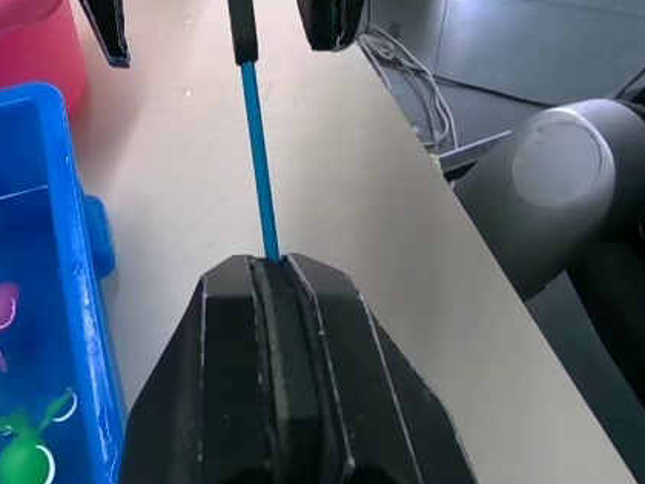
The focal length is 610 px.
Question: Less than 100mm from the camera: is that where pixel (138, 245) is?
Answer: nope

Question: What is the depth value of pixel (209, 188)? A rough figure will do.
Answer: 287mm

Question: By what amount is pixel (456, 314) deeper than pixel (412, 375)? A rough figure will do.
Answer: 199mm

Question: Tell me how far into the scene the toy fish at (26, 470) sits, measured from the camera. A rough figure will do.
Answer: 185mm

